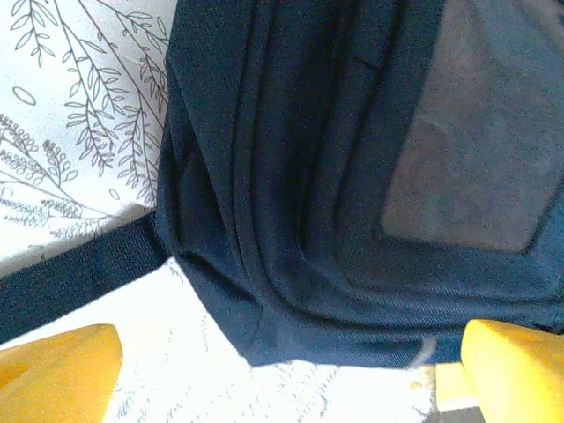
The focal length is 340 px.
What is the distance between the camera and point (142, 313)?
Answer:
0.165 metres
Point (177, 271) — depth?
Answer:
0.169 metres
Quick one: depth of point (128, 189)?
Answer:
0.150 metres
